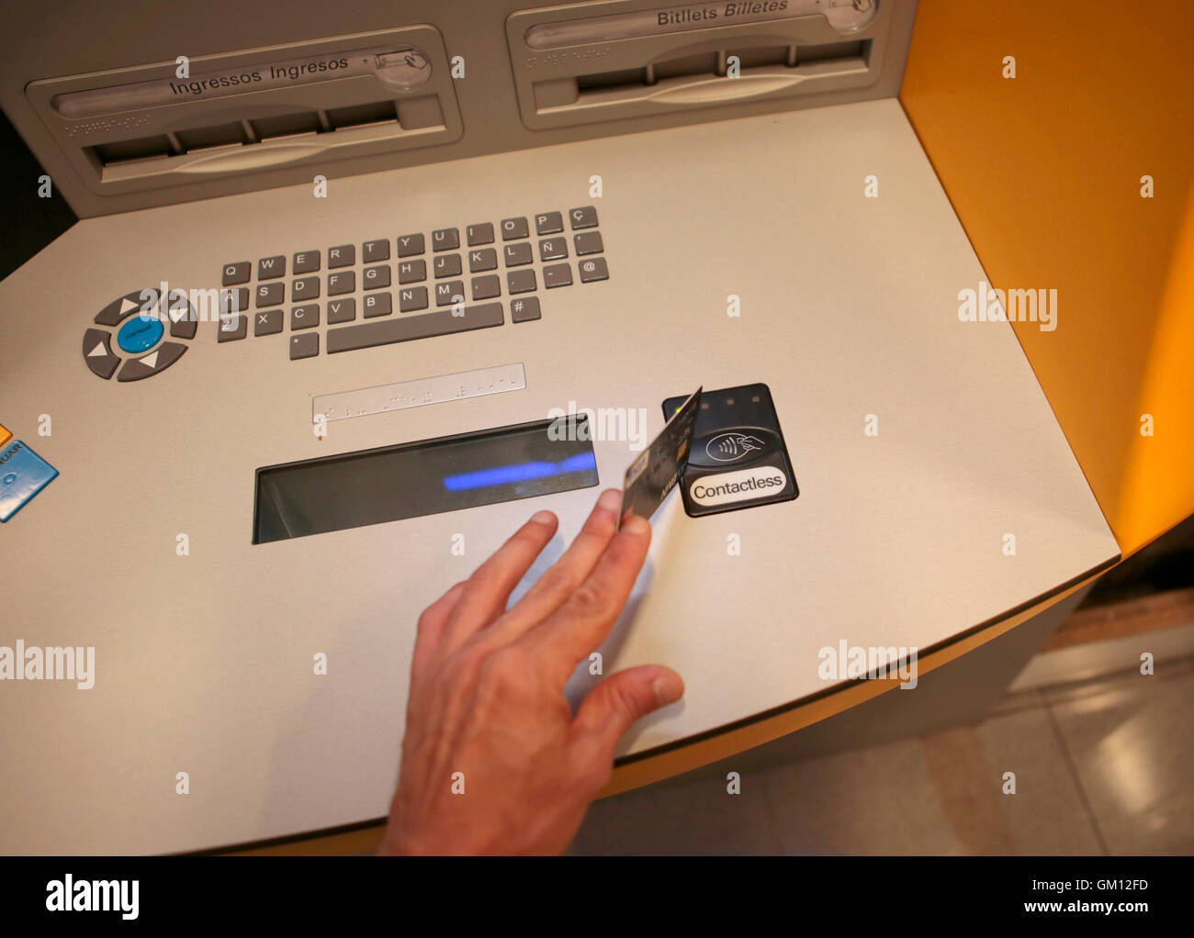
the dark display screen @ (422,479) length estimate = 18.5 cm.
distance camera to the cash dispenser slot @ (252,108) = 57.8 cm.
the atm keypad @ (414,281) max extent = 31.2 cm.
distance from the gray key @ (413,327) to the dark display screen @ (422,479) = 9.4 cm.
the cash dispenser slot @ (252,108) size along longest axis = 23.3 cm.
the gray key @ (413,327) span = 10.2 cm.
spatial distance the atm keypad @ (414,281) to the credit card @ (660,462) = 19.7 cm.
